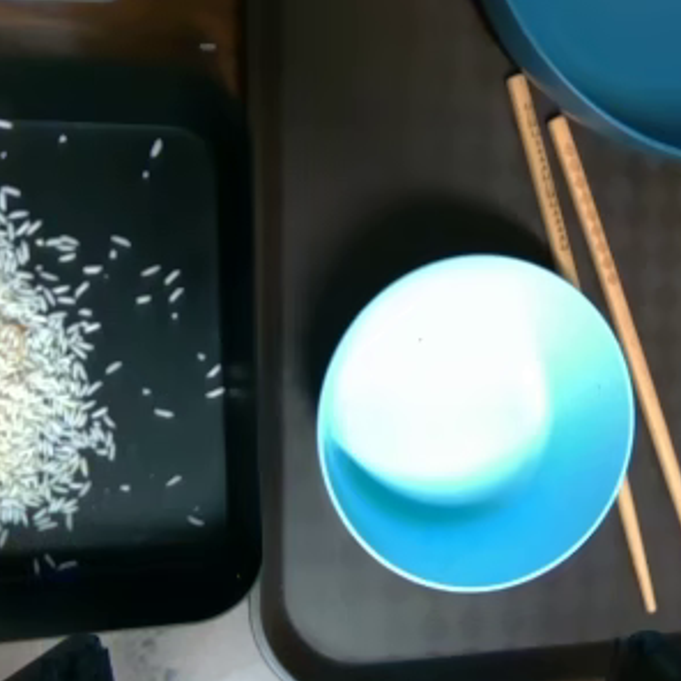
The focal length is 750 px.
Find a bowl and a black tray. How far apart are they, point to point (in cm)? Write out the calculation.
Bowl: at (477, 387), depth: about 31.1 cm
Black tray: at (164, 571), depth: about 28.9 cm
Gap in the image plane: about 14.4 cm
Depth gap = 31.1 - 28.9 = 2.2 cm
Total distance = sqrt(gap in the image plane^2 + depth gap^2) = sqrt(14.4^2 + 2.2^2) = 14.6 cm
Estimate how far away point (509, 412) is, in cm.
31.5
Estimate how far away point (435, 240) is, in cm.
30.5
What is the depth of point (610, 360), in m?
0.278
